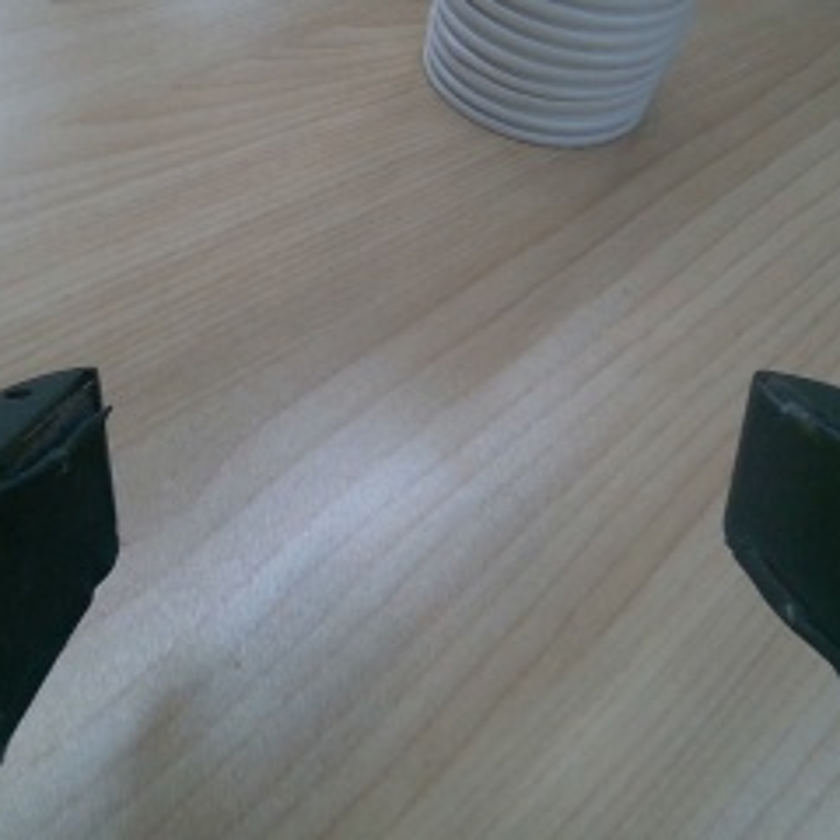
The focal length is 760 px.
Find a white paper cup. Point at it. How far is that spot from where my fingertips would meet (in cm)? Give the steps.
Where the fingertips would meet: at (442, 433), depth: about 11.2 cm
White paper cup: at (547, 68), depth: about 20.3 cm
Ahead = object depth - fingertip depth = 20.3 - 11.2 = 9.1 cm
Right of the fingertips: about 3.7 cm
Down from the fingertips: about -9.7 cm
Total distance = sqrt(ahead^2 + right^2 + down^2) = sqrt(9.1^2 + 3.7^2 + (-9.7)^2) = 13.8 cm
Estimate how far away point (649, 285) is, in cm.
19.6
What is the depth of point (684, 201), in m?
0.216
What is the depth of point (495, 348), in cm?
17.8
